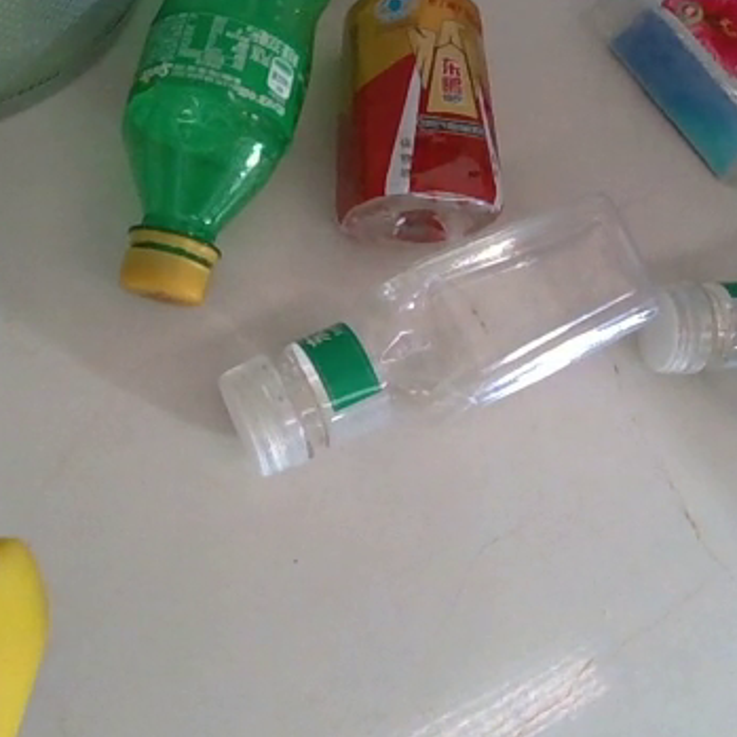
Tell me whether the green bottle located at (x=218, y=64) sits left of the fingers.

Yep.

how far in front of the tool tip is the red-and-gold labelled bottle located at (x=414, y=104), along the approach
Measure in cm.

Approximately 23.4 centimeters.

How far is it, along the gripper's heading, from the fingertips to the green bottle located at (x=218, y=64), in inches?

Approximately 8.3 inches.

